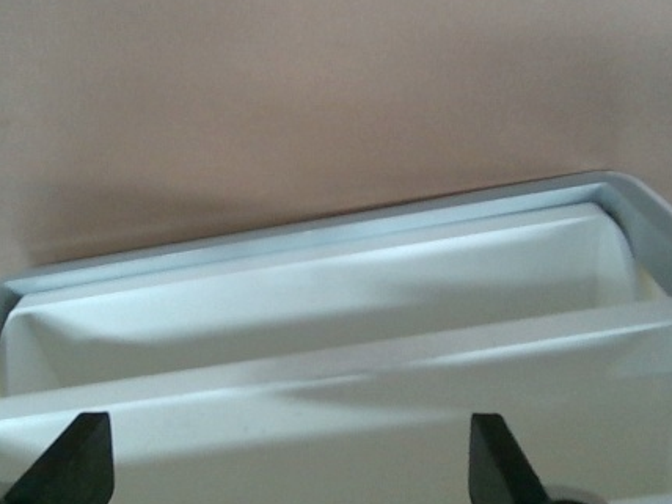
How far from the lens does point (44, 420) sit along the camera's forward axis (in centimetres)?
19.8

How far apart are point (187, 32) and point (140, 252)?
0.323 feet

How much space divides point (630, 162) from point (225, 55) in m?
0.170

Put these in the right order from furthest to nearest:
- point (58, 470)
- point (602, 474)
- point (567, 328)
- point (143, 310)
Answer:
1. point (143, 310)
2. point (602, 474)
3. point (567, 328)
4. point (58, 470)

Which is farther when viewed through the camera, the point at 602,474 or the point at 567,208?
the point at 567,208

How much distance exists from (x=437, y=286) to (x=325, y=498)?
9.4 centimetres

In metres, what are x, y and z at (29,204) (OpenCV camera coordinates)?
(-0.134, -0.021, 0.262)

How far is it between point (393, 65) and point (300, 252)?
8.5 centimetres

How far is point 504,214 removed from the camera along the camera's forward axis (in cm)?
25.0

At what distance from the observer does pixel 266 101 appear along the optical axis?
237mm

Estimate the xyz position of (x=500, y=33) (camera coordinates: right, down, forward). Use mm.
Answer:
(61, -82, 223)

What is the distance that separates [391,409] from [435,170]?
10.5 cm

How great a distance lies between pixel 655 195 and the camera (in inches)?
9.05

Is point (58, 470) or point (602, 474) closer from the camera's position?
point (58, 470)

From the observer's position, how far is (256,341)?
0.888 ft

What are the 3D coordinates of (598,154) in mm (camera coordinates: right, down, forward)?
(108, -40, 249)

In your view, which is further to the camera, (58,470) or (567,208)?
(567,208)

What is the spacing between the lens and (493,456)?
0.435 ft

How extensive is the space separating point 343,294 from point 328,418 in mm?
73

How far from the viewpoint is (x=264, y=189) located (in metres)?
0.258

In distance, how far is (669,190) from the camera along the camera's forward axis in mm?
258

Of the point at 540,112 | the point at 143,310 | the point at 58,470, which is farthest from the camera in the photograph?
the point at 143,310

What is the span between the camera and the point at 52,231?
0.269 meters
